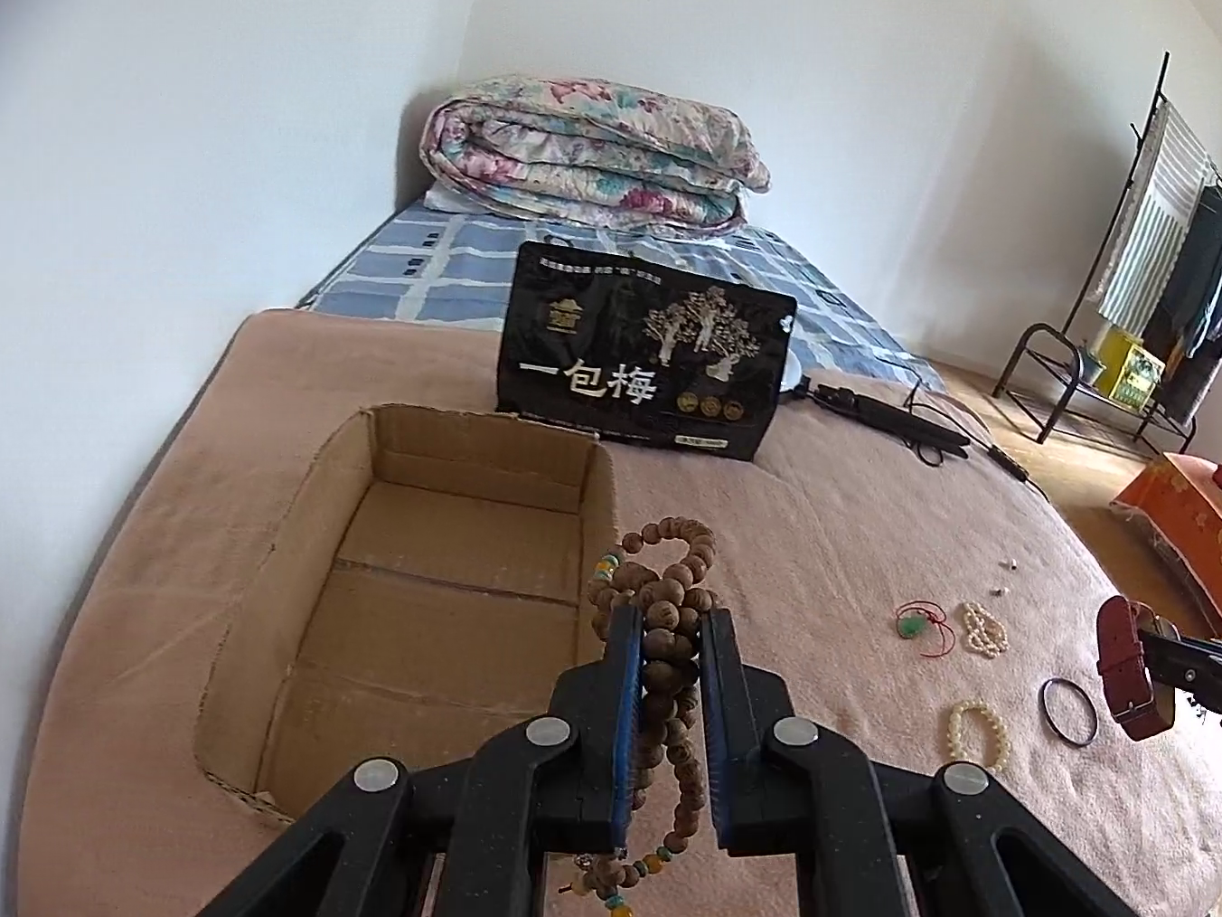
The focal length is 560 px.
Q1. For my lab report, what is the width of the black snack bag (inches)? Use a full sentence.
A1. The span of the black snack bag from edge to edge is 5.7 in.

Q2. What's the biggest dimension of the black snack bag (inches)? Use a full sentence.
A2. Measured along its longest side, the black snack bag is about 9.0 in.

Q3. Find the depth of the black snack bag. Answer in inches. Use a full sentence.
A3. From where the picture was taken, the black snack bag is about 17.0 in away.

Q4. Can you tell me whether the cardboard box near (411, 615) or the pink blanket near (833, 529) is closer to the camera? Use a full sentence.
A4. Of the cardboard box near (411, 615) and the pink blanket near (833, 529), the lower depth value goes to the cardboard box.

